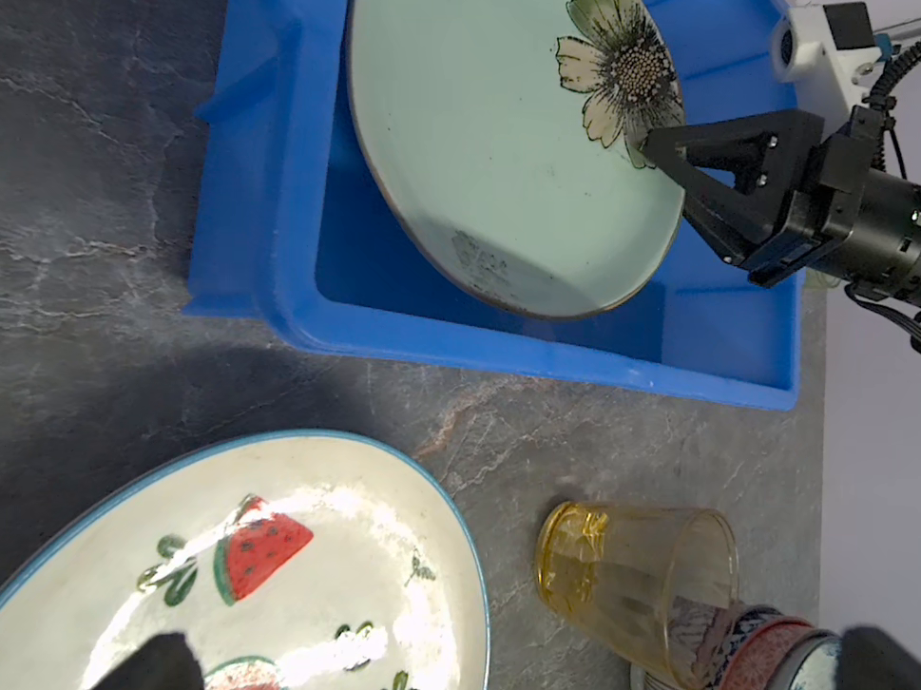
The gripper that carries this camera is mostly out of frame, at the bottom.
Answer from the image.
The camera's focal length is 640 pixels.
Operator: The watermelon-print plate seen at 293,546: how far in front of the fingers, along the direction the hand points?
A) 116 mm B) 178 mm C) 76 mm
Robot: A) 116 mm
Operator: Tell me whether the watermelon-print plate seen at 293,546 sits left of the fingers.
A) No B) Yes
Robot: B) Yes
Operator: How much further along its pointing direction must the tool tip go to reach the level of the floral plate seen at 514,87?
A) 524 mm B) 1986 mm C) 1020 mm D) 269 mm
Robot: D) 269 mm
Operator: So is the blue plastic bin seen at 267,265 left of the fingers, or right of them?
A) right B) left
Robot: B) left
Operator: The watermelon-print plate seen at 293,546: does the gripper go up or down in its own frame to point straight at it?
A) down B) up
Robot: A) down
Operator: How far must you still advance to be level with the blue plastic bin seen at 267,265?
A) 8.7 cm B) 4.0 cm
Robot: A) 8.7 cm
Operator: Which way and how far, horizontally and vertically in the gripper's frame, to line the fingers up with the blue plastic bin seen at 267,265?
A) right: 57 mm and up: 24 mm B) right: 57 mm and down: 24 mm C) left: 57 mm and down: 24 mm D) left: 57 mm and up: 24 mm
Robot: D) left: 57 mm and up: 24 mm
